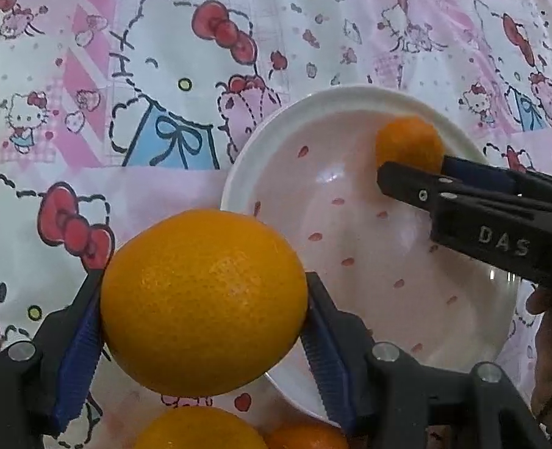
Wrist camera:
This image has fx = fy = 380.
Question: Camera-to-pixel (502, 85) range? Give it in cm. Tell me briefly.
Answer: Maybe 27.5 cm.

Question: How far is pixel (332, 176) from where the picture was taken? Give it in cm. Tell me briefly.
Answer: Maybe 22.4 cm.

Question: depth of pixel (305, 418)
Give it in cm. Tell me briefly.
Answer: Depth: 17.3 cm.

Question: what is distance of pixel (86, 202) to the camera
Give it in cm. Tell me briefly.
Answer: Somewhere near 16.7 cm.

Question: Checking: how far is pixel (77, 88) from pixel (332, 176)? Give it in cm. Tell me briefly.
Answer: About 15.8 cm, straight-line.

